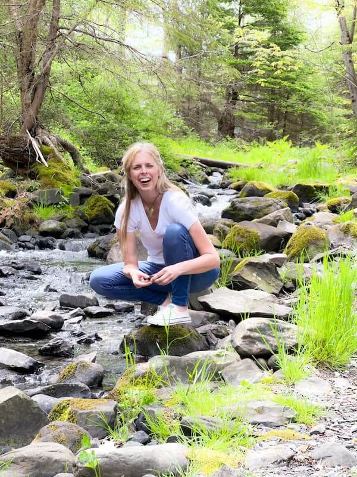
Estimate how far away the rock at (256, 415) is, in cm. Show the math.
Opposite edges: (225, 409), (295, 419)
Real size ≈ 30.9 cm
Apparent size = sqrt((295 - 225)^2 + (419 - 409)^2) = 71 px
Focal length ≈ 510 px
Distance from the camera = focal length * real size / apparent size = 510 * 30.9 / 71 = 222.0 cm
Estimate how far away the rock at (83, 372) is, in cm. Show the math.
Opposite edges: (61, 370), (104, 377)
Real size ≈ 26.4 cm
Apparent size = sqrt((104 - 61)^2 + (377 - 370)^2) = 44 px
Distance from the camera = focal length * real size / apparent size = 510 * 26.4 / 44 = 306.0 cm
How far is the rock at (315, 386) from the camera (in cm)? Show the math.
Opposite edges: (294, 387), (330, 386)
Real size ≈ 18.4 cm
Apparent size = sqrt((330 - 294)^2 + (387 - 386)^2) = 36 px
Distance from the camera = focal length * real size / apparent size = 510 * 18.4 / 36 = 260.7 cm
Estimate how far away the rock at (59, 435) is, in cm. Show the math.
Opposite edges: (39, 430), (91, 443)
Real size ≈ 22.3 cm
Apparent size = sqrt((91 - 39)^2 + (443 - 430)^2) = 54 px
Distance from the camera = focal length * real size / apparent size = 510 * 22.3 / 54 = 210.6 cm
